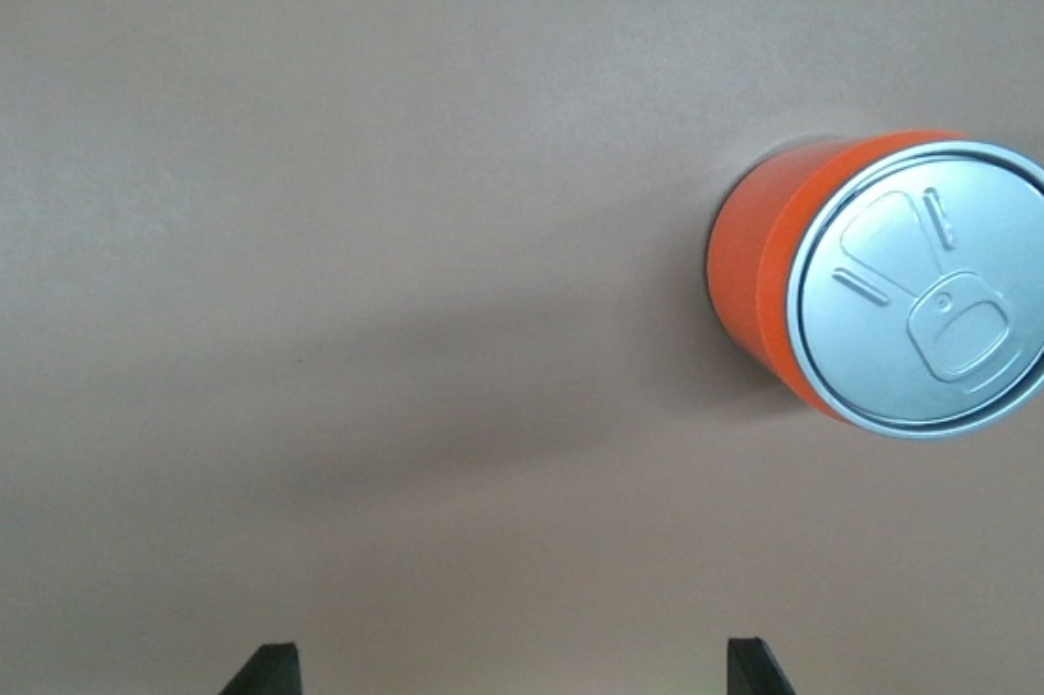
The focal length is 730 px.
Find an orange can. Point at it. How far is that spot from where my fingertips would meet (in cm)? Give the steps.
Where the fingertips would meet: at (515, 650), depth ≈ 16.4 cm
Orange can: at (902, 272), depth ≈ 38.9 cm
Ahead = object depth - fingertip depth = 38.9 - 16.4 = 22.5 cm
Right of the fingertips ≈ 19.4 cm
Down from the fingertips ≈ -12.1 cm
Distance = sqrt(ahead^2 + right^2 + down^2) = sqrt(22.5^2 + 19.4^2 + (-12.1)^2) = 32.1 cm
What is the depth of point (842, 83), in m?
0.554
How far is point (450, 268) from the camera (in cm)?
59.8
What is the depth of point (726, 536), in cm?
66.1
